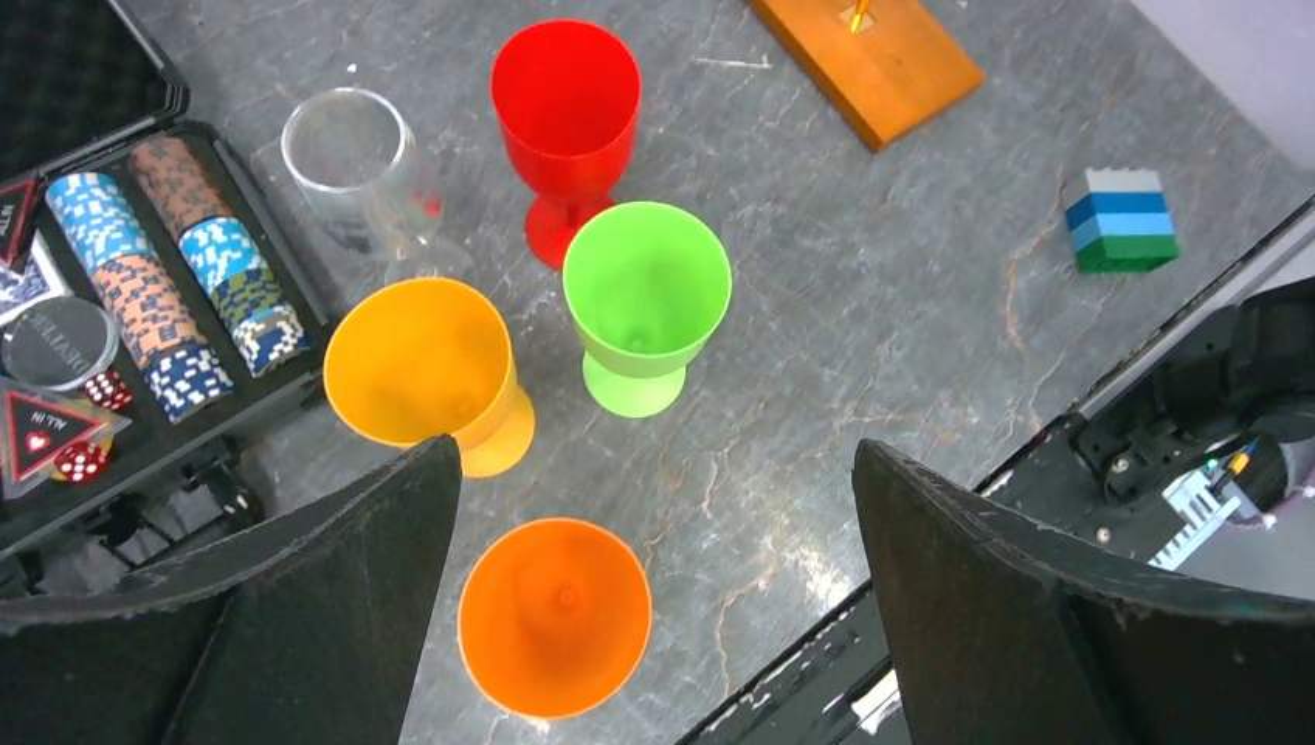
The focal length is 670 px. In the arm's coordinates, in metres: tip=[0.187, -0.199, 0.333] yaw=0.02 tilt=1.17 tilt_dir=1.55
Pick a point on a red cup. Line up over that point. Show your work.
Red cup: at (563, 81)
Going straight down, the gripper lands at: (625, 537)
Gap right in the picture ≈ -0.043 m
Gap up in the picture ≈ 0.256 m
Picture right, in the arm's axes = (cos(yaw), sin(yaw)) = (cos(0.02), sin(0.02)) = (1.000, 0.020)
Picture up, in the arm's axes = (-sin(yaw), cos(yaw)) = (-0.020, 1.000)
Move = gap right × picture right + gap up × picture up = -0.043 × (1.000, 0.020) + 0.256 × (-0.020, 1.000) = (-0.048, 0.255) m
Target = tip + move = (0.187, -0.199) + (-0.048, 0.255) = (0.139, 0.056) m
Distance to move = √((-0.048)² + 0.255²) = 0.259 m
Lined up already (within 0.02 m)? 0.259 ≥ 0.02, so no
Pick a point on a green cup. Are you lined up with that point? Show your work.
Green cup: at (645, 272)
Going straight down, the gripper lands at: (625, 537)
Gap right in the picture ≈ 0.008 m
Gap up in the picture ≈ 0.147 m
Picture right, in the arm's axes = (cos(yaw), sin(yaw)) = (cos(0.02), sin(0.02)) = (1.000, 0.020)
Picture up, in the arm's axes = (-sin(yaw), cos(yaw)) = (-0.020, 1.000)
Move = gap right × picture right + gap up × picture up = 0.008 × (1.000, 0.020) + 0.147 × (-0.020, 1.000) = (0.005, 0.147) m
Target = tip + move = (0.187, -0.199) + (0.005, 0.147) = (0.192, -0.052) m
Distance to move = √(0.005² + 0.147²) = 0.147 m
Lined up (within 0.02 m)? 0.147 ≥ 0.02, so no
